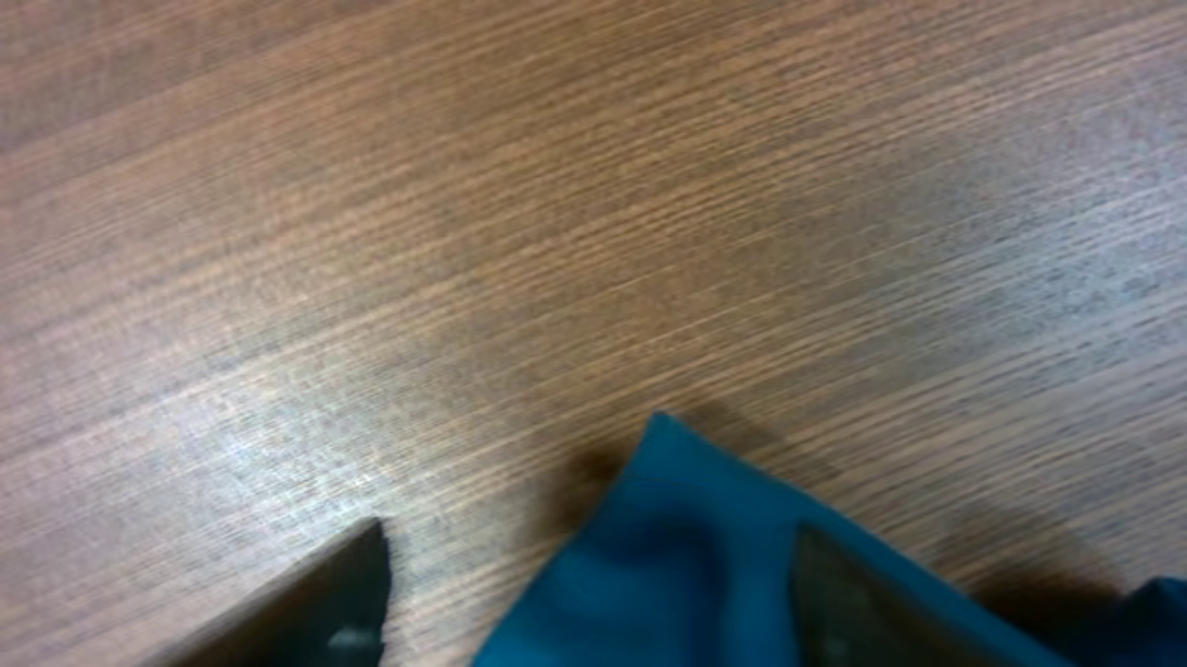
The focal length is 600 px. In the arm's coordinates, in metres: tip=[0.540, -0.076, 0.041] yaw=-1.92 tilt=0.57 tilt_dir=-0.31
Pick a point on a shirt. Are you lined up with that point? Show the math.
Shirt: pixel (670, 538)
Going straight down, the gripper lands at: (595, 501)
Offset right in the image ≈ 0.016 m
Offset up in the image ≈ -0.007 m
Image right, in the arm's axes = (cos(yaw), sin(yaw)) = (cos(-1.92), sin(-1.92)) = (-0.342, -0.940)
Image up, in the arm's axes = (-sin(yaw), cos(yaw)) = (0.940, -0.342)
Move = offset right · image right + offset up · image up = 0.016 · (-0.342, -0.940) + (-0.007) · (0.940, -0.342) = (-0.012, -0.013) m
New position = tip + move = (0.540, -0.076) + (-0.012, -0.013) = (0.528, -0.089) m
Length of the move = √((-0.012)² + (-0.013)²) = 0.018 m
Lined up (within 0.02 m)? 0.018 < 0.02, so yes
